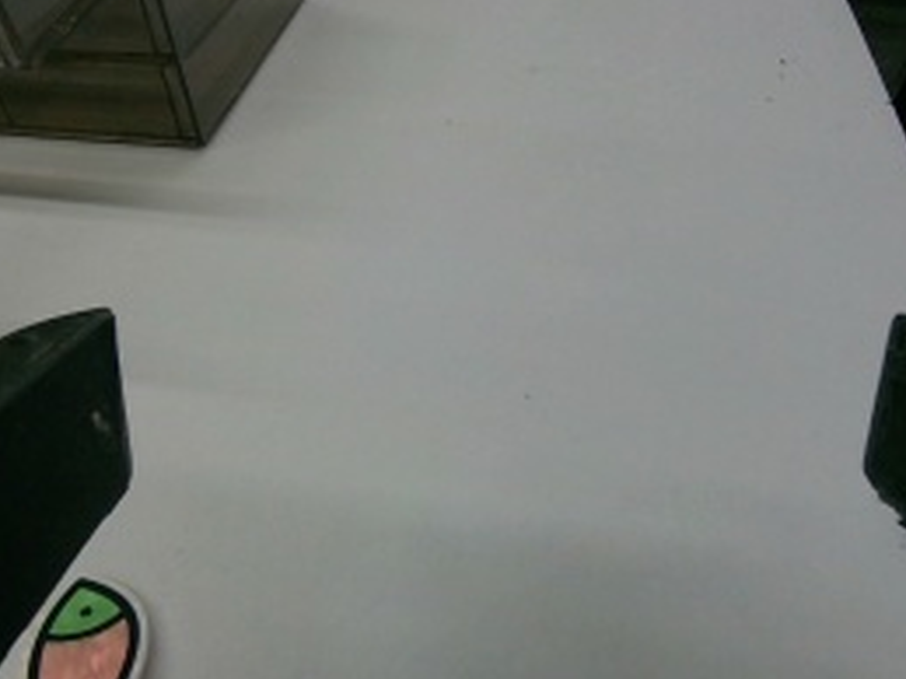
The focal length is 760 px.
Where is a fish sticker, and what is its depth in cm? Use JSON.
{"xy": [89, 649], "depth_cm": 15.4}
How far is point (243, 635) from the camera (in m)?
0.161
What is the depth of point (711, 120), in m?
0.288
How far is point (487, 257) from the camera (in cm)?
23.9
